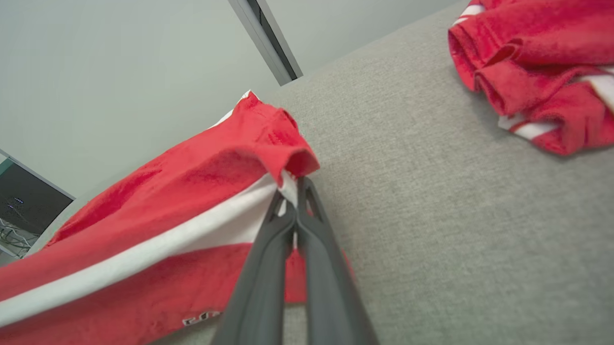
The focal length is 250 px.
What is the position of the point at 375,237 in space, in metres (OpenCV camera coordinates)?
(0.037, 0.035, 0.137)

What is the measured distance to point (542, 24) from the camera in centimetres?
15.3

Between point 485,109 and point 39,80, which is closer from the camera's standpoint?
point 485,109

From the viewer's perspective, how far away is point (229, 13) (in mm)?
563

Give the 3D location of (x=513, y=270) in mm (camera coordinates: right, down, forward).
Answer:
(85, 40, 102)

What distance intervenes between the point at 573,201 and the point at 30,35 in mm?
974

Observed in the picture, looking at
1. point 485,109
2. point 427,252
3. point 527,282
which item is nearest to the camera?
point 527,282

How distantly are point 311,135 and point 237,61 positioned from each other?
0.510m

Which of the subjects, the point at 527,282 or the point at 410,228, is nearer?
the point at 527,282

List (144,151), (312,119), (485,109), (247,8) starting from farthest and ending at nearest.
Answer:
(144,151)
(247,8)
(312,119)
(485,109)

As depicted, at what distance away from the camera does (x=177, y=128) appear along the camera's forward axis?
0.750 meters

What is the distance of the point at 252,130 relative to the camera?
0.388 feet

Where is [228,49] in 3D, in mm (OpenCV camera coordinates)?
(-197, -308, 614)

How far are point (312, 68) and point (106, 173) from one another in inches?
32.09

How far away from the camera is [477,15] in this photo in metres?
0.173

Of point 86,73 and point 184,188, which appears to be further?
point 86,73

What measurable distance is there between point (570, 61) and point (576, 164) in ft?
0.176

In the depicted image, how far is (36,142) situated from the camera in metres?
0.761

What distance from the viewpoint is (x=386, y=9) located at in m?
0.570

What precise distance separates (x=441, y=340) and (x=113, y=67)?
83.9 cm

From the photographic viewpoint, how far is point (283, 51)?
0.641m

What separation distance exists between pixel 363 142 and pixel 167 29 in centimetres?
62.4

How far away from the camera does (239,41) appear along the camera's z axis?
60.2 cm
